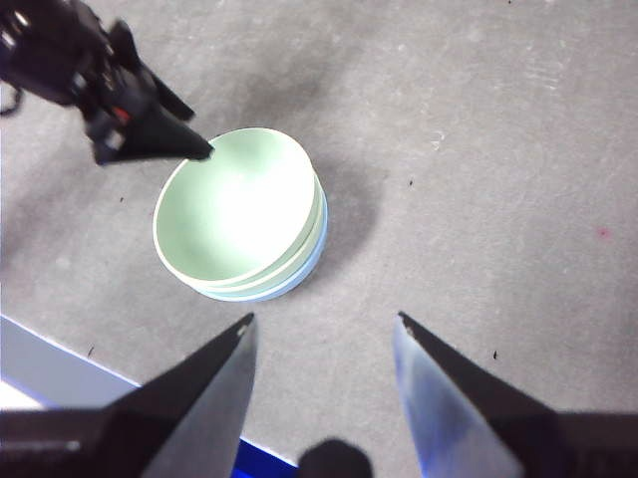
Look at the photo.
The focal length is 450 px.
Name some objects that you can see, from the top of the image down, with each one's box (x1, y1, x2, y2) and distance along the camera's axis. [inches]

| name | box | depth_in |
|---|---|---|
| light green bowl | [154, 128, 316, 288] | 15.6 |
| light green bowl | [199, 179, 324, 297] | 12.8 |
| light blue bowl | [195, 193, 328, 302] | 13.8 |

